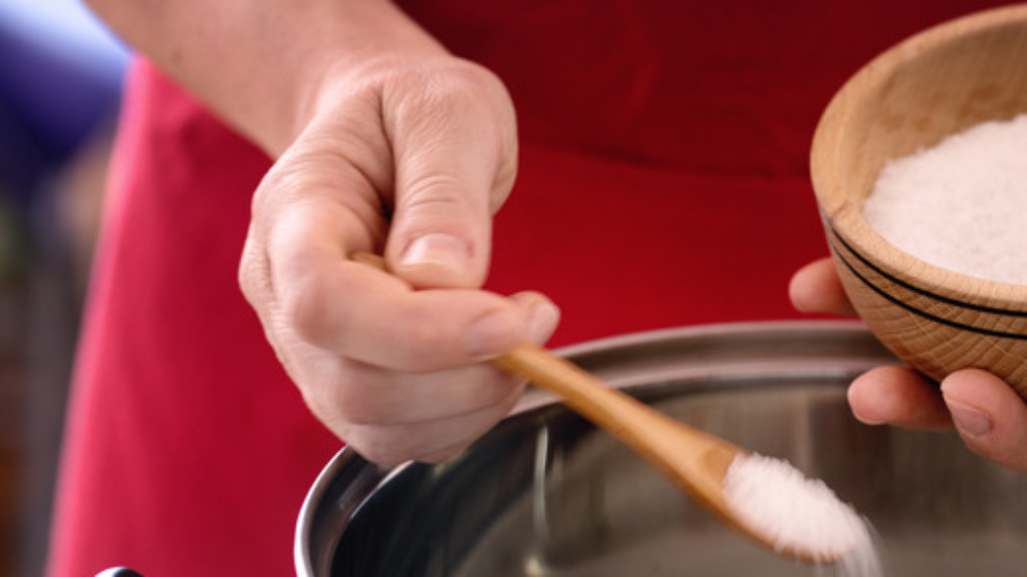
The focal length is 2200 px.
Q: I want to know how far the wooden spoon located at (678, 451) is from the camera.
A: 20.9 inches, roughly.
